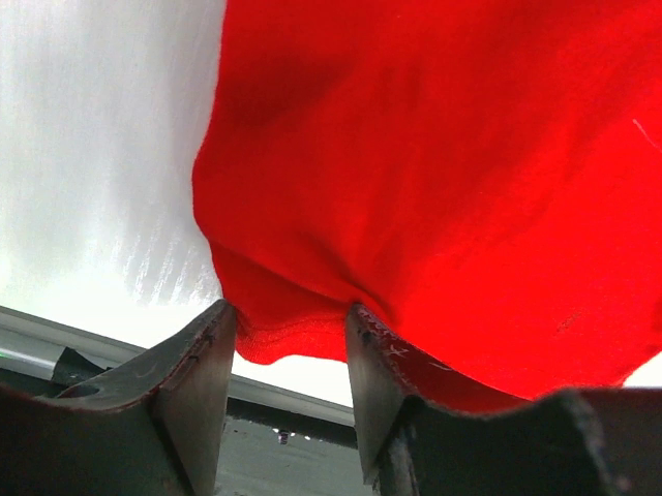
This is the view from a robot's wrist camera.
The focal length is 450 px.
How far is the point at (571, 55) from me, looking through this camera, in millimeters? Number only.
110

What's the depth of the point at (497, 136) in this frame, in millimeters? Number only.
120

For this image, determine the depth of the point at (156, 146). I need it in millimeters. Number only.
119

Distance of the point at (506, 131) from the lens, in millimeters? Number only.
120

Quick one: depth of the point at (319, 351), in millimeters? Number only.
162

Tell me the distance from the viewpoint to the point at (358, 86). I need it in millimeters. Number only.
111

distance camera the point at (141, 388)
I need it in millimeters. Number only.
74

